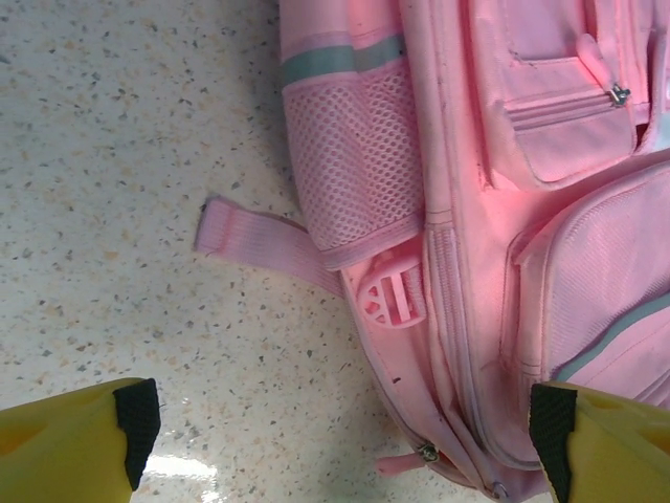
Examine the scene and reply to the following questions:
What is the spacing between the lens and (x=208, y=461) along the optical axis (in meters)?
0.196

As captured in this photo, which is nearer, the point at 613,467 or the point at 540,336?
the point at 613,467

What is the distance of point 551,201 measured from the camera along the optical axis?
203 millimetres

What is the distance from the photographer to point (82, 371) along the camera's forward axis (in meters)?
0.164

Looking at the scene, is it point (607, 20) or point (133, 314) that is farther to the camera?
point (607, 20)

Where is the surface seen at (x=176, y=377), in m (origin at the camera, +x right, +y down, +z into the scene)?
(-0.072, 0.058, 0.185)

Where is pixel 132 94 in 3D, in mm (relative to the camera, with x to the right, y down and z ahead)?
(-84, -64, 167)

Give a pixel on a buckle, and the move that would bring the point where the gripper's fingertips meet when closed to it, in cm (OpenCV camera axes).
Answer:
(389, 292), offset (2.4, -1.5, 9.4)

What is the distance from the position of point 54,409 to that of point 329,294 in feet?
0.523

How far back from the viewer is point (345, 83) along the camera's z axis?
15.3 cm

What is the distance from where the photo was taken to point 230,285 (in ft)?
0.641

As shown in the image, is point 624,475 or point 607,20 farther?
point 607,20

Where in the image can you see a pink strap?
(252, 236)

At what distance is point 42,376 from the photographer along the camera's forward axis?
15.7 cm

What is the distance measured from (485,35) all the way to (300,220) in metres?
0.117

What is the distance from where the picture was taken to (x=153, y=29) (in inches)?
6.68

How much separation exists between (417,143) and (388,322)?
8.1 centimetres

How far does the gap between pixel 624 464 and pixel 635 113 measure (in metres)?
0.227

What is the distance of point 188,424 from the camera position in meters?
0.189
